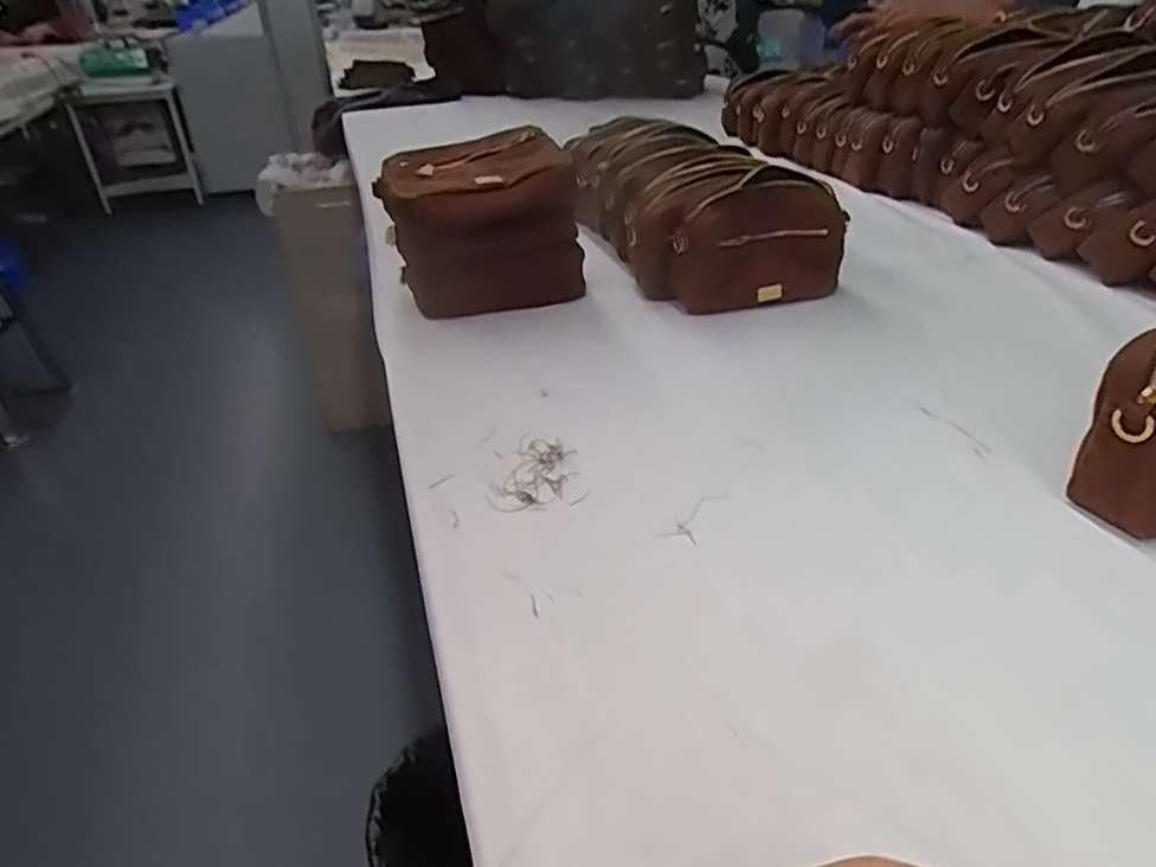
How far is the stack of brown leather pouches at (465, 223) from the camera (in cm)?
82.1
